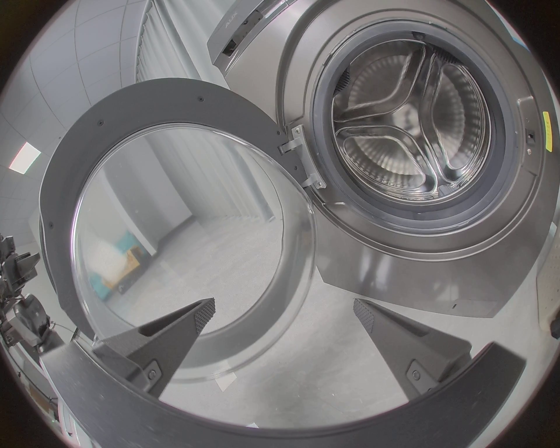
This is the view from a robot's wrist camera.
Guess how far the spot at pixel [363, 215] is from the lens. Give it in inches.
11.1 in

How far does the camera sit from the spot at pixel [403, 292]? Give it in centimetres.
31.3 cm

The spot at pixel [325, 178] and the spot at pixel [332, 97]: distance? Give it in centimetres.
15.1 cm

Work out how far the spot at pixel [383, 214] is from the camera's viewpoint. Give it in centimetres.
25.5 cm

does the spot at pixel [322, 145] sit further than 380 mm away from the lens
No

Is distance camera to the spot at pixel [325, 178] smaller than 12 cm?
No

